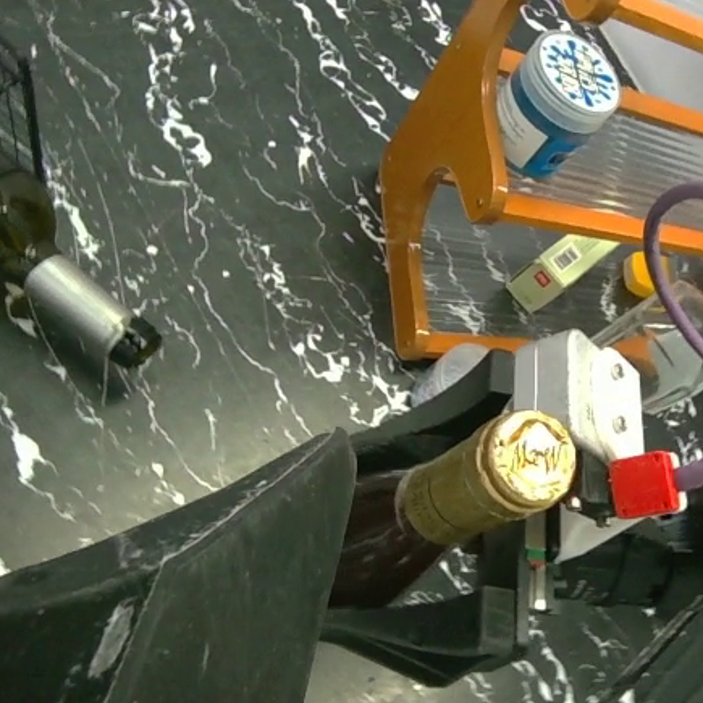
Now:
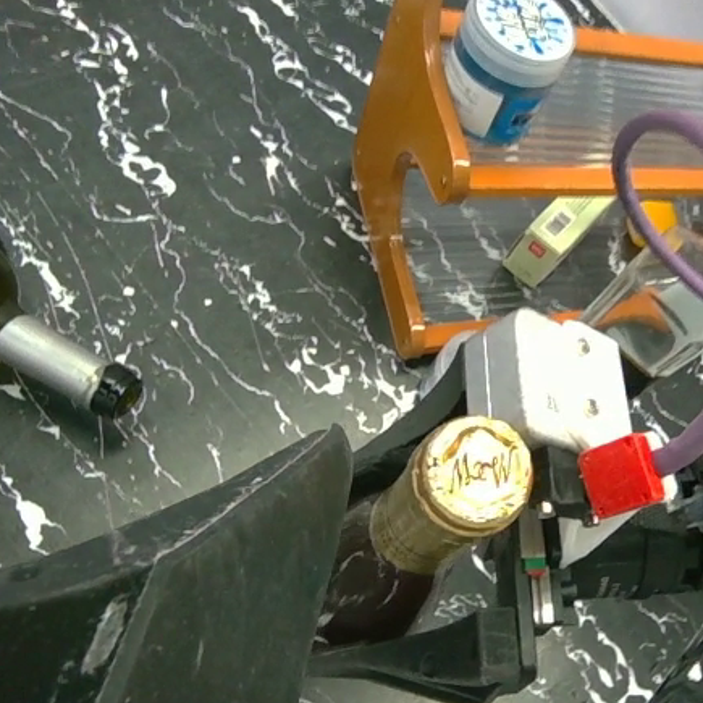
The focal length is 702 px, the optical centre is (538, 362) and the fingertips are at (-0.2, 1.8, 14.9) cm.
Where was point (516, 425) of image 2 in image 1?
[565, 425]
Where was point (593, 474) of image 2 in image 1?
[621, 479]
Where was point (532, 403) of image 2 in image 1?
[575, 411]
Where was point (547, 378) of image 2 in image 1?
[587, 392]
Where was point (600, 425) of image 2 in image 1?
[626, 441]
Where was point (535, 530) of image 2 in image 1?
[539, 527]
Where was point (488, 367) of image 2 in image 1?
[537, 374]
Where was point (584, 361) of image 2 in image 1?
[617, 383]
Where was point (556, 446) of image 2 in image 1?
[589, 452]
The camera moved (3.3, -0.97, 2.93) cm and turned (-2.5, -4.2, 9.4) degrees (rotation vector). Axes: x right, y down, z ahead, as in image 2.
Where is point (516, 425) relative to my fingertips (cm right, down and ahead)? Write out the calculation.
Same point in image 1: (565, 425)
Lens distortion: small
With the camera's turn undone = (565, 425) rotated by (2.5, 4.2, -9.4) degrees = (624, 385)
Parallax in x = 624 - 516 = 108 px
Pixels from centre = 624 - 538 = 86 px
Depth = (focal length × move right - pixels from centre × move ahead) / parallax = (702 × 3.3 - 86 × 2.93) / 108 = (2316.6 - 251.98) / 108 = 2064.62 / 108 = 19.1 cm
Right of the camera = (x - centre x) × depth / focal length = (516 - 538) × 19.1 / 702 = -0.6 cm
Down from the camera = (y - centre y) × depth / focal length = (425 - 362) × 19.1 / 702 = 1.7 cm
From the fingertips = (right, down, depth) - fingertips = (-0.6, 1.7, 19.1) - (-0.2, 1.8, 14.9) = (-0.4, -0.1, 4.2) cm
Between the fingers? no
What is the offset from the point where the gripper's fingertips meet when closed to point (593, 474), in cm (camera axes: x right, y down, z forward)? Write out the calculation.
Same point in image 1: (621, 479)
Lens distortion: small
With the camera's turn undone = (621, 479) rotated by (2.5, 4.2, -9.4) degrees = (689, 430)
Parallax in x = 689 - 593 = 96 px
Pixels from centre = 689 - 538 = 151 px
Depth = (focal length × move right - pixels from centre × move ahead) / parallax = (702 × 3.3 - 151 × 2.93) / 96 = (2316.6 - 442.43) / 96 = 1874.17 / 96 = 19.5 cm
Right of the camera = (x - centre x) × depth / focal length = (593 - 538) × 19.5 / 702 = 1.5 cm
Down from the camera = (y - centre y) × depth / focal length = (474 - 362) × 19.5 / 702 = 3.1 cm
From the fingertips = (right, down, depth) - fingertips = (1.5, 3.1, 19.5) - (-0.2, 1.8, 14.9) = (1.7, 1.3, 4.6) cm
Between the fingers? no
